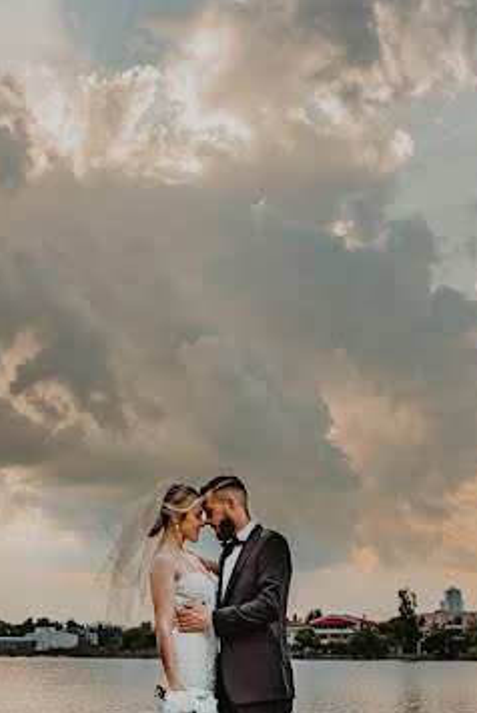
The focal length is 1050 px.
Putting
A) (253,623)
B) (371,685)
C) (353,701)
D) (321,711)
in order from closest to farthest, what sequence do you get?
(253,623)
(321,711)
(353,701)
(371,685)

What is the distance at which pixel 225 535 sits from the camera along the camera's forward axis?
21.7ft

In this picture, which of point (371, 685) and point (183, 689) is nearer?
point (183, 689)

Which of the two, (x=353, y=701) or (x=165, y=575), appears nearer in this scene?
(x=165, y=575)

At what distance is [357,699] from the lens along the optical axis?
5083cm

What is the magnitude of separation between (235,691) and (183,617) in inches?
21.3

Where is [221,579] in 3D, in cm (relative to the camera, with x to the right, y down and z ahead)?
(-11, 141, 655)

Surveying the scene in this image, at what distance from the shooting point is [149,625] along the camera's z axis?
6686 mm

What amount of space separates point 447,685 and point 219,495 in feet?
229

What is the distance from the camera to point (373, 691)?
198 feet

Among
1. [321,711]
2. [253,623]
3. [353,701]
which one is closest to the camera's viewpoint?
[253,623]

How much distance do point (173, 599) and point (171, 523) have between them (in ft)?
1.55

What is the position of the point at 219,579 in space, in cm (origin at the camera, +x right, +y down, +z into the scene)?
(-12, 143, 662)

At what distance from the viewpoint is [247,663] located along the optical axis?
20.4 ft

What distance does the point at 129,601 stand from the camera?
736cm

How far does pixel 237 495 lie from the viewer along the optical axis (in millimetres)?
6571

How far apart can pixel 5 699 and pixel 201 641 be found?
41.9 m

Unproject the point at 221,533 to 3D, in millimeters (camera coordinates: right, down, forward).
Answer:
(-108, 1130, 6603)

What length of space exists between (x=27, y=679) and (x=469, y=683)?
32109mm

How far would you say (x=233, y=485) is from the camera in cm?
660

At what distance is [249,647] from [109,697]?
144 feet

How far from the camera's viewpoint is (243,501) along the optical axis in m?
6.57
